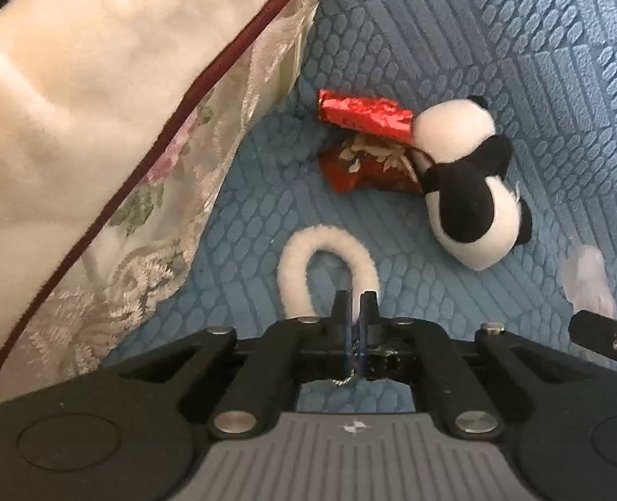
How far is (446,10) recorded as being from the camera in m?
0.194

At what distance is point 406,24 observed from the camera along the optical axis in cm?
20.7

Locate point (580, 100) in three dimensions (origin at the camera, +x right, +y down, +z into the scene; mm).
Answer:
(166, -90, 198)

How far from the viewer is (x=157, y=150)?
137 millimetres

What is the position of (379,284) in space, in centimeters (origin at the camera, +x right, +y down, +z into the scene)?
(3.7, 1.8, 21.3)

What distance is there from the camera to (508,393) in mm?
72

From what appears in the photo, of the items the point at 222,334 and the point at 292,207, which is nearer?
the point at 222,334

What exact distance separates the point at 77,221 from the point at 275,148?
6.14 inches

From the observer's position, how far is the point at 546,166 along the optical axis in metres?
0.243

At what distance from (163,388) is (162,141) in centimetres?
9.6

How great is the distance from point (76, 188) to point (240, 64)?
98 millimetres

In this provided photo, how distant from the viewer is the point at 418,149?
0.228 m

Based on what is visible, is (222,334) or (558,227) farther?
(558,227)

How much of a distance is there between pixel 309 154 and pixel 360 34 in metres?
0.081

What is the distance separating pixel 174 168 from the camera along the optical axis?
17.5 centimetres

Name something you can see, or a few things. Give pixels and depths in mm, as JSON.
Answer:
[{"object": "white fluffy loop keychain", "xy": [327, 270], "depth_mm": 215}, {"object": "crumpled red foil wrapper", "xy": [368, 114], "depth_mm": 221}, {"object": "large cream cushion", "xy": [84, 80], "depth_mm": 94}, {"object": "blue textured sofa seat", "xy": [602, 54], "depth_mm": 170}, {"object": "small panda plush", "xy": [472, 189], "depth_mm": 184}]

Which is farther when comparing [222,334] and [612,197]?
[612,197]

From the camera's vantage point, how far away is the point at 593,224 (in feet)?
0.826
